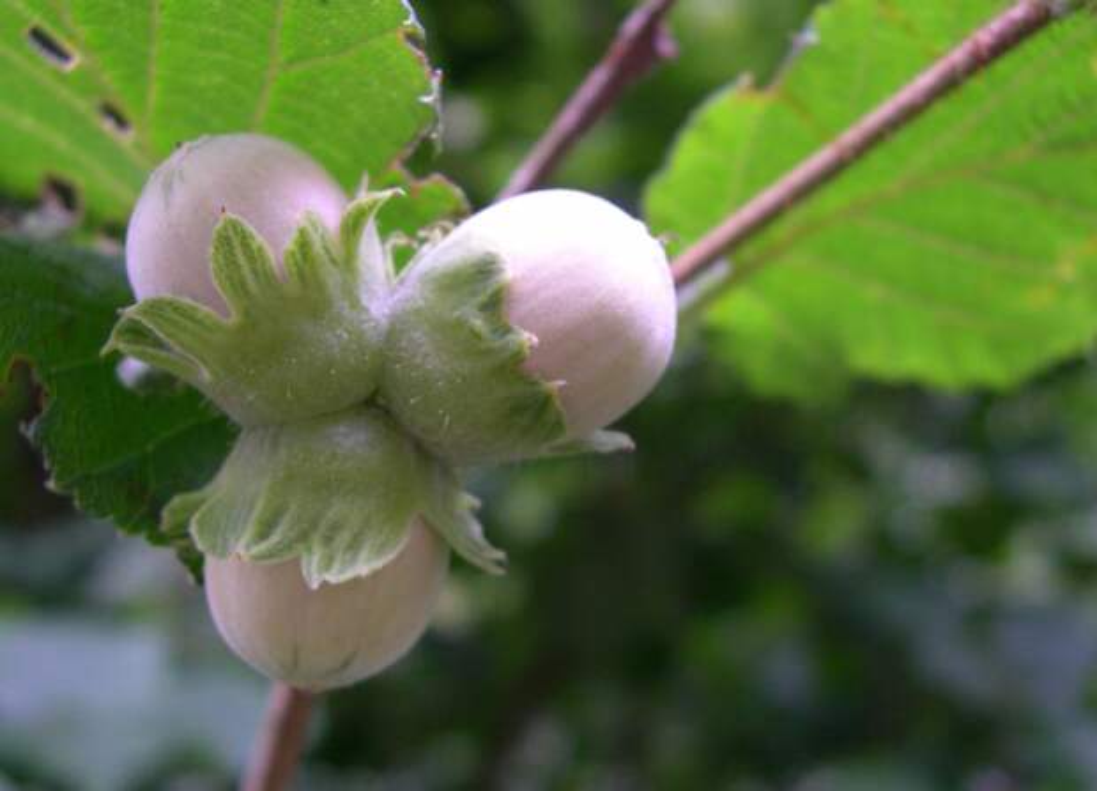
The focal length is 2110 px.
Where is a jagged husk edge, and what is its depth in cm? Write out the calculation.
Position in the image: (329, 499)
Edge pixels: (174, 499), (475, 503)
Span in pixels = sqrt((475 - 174)^2 + (503 - 499)^2) = 301 px
Physical span: about 2.0 cm
Distance = focal length * physical span / span in pixels = 2110 * 2.0 / 301 = 14.0 cm
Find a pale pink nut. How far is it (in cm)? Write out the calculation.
Position in the image: (583, 298)
Edge pixels: (529, 193), (637, 402)
Span in pixels = sqrt((637 - 529)^2 + (402 - 193)^2) = 235 px
Physical span: about 1.5 cm
Distance = focal length * physical span / span in pixels = 2110 * 1.5 / 235 = 13.5 cm
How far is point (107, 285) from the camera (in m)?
0.166
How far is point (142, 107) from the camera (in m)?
0.169
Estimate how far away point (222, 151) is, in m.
0.145
